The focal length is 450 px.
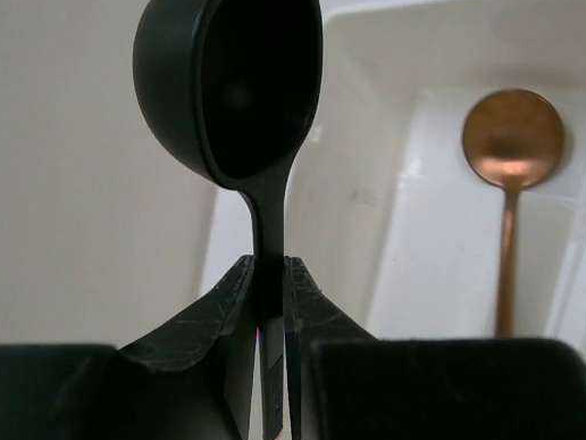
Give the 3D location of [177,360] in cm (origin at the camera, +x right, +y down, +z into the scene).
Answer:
(-1.7, 2.1, 6.6)

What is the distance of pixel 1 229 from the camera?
31.6cm

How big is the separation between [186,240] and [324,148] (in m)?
0.233

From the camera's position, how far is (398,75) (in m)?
0.255

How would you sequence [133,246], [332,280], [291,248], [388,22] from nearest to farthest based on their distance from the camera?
[388,22]
[291,248]
[332,280]
[133,246]

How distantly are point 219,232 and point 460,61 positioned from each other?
0.266 meters

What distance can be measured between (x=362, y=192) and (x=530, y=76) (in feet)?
0.346

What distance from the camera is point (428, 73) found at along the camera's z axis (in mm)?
248

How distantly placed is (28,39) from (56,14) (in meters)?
0.028

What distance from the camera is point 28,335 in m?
0.341

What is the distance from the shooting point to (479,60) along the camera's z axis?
0.726 feet

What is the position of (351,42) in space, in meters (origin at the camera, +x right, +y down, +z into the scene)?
(0.030, -0.092, 0.230)

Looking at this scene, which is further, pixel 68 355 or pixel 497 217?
pixel 497 217

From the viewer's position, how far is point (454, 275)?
254 millimetres

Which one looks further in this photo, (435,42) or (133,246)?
(133,246)

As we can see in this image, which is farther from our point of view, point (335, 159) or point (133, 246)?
point (133, 246)

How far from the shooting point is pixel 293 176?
0.230m

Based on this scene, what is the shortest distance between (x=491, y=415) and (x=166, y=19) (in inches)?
3.89

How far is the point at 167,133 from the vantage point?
0.350 ft

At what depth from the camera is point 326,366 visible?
0.034 m

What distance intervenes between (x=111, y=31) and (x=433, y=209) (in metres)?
0.284

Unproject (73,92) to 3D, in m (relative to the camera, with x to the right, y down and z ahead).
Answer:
(-0.170, -0.098, 0.337)

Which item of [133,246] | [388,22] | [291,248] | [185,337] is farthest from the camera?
[133,246]
